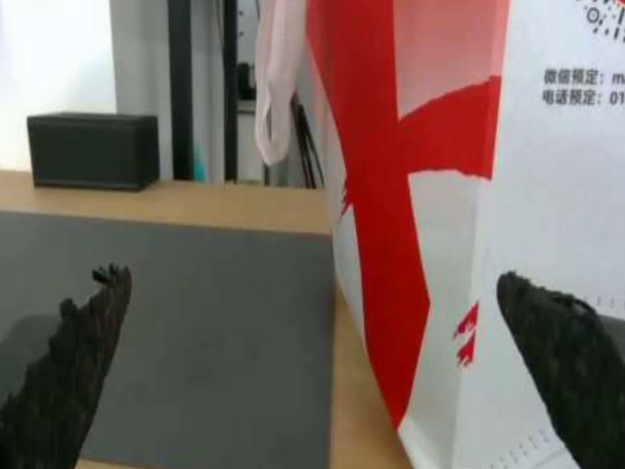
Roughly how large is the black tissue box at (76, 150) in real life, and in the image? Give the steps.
True size ≈ 22.8 cm
Endpoints: (30, 149), (158, 153)
Size in the image = √((158 - 30)² + (153 - 149)²) = 128 px
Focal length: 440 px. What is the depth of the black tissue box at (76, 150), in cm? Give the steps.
Depth = focal length × true size / size in the image = 440 × 22.8 / 128 = 78.4 cm
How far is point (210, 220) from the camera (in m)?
0.66
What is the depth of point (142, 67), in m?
1.00
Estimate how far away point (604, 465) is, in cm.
9.1
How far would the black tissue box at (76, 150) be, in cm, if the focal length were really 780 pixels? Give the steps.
Depth = focal length × true size / size in the image = 780 × 22.8 / 128 = 138.9 cm
